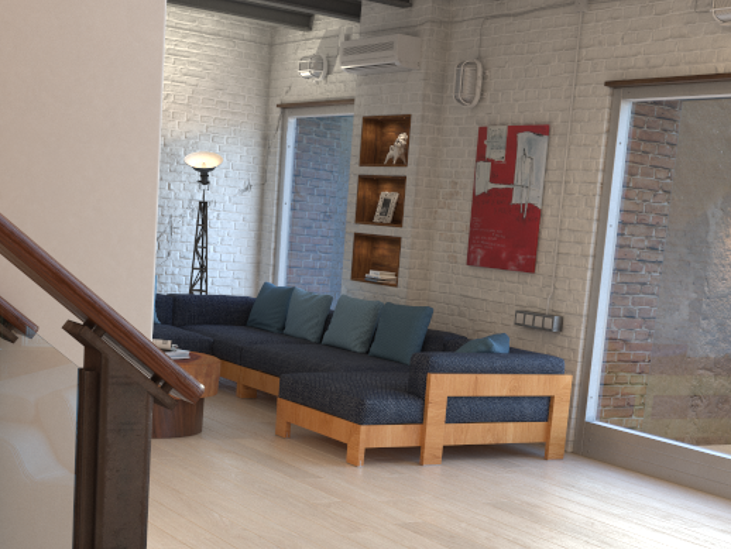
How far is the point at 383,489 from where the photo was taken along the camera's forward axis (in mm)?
6278

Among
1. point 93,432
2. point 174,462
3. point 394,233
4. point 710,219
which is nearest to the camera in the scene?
point 93,432

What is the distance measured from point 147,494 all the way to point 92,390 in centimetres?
20

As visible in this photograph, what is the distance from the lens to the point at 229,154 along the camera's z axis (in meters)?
11.4

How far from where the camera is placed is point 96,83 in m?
2.98

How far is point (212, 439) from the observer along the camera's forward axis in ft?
24.0

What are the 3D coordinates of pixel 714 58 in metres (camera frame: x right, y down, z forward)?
(1.94, -1.18, 7.00)

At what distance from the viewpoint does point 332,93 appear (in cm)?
1059

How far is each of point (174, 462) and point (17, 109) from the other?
12.9 feet

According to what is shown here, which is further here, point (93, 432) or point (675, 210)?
point (675, 210)

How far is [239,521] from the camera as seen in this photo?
536 centimetres

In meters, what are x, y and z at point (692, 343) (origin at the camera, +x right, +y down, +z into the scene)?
(1.90, 0.40, 7.11)

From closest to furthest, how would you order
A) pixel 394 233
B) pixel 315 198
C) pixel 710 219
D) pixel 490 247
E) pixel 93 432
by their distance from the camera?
pixel 93 432 < pixel 710 219 < pixel 490 247 < pixel 394 233 < pixel 315 198

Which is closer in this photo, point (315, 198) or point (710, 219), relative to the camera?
point (710, 219)

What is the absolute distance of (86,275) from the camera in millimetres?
2987

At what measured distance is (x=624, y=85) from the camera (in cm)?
757

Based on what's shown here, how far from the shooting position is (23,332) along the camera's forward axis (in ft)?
6.40

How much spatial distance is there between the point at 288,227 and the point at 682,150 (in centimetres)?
480

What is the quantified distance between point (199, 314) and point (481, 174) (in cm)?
283

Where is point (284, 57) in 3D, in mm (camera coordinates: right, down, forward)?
(-703, -1875, 11341)

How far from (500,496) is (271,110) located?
600 cm

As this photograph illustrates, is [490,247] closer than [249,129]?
Yes

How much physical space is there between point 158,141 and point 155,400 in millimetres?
1135
